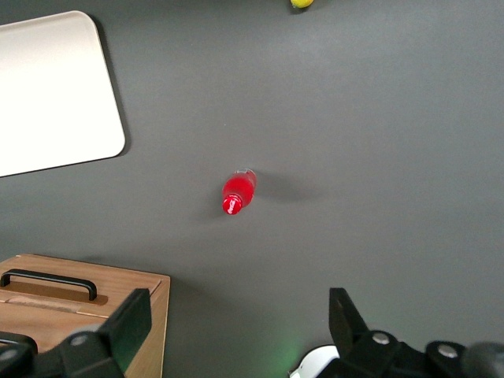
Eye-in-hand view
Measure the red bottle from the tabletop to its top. 7.1 inches.
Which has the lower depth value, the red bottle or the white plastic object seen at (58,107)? The red bottle.
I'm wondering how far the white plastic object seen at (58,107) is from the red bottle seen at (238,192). 16.1 inches.
